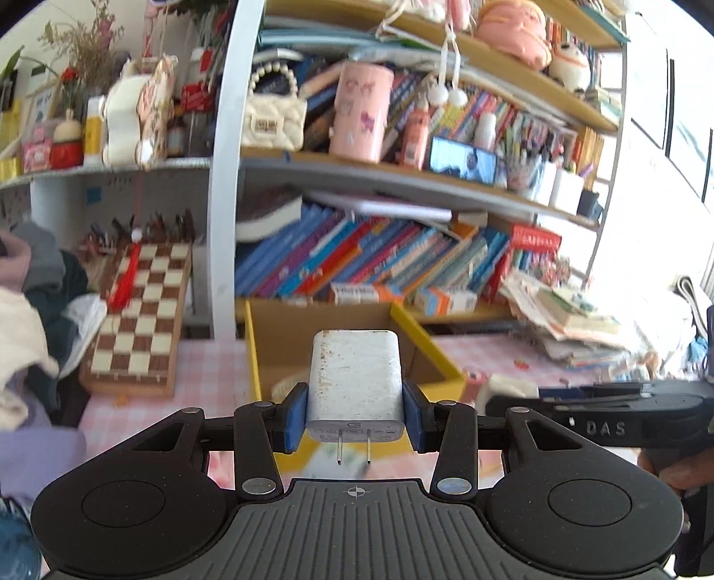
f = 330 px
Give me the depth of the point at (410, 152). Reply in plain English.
The depth of the point at (410, 152) is 0.546 meters.
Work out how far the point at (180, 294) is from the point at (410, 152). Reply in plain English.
The distance from the point at (180, 294) to the point at (410, 152) is 0.459 meters.
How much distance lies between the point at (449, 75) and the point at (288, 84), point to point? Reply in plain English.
As the crow flies, the point at (449, 75) to the point at (288, 84) is 0.283 meters.
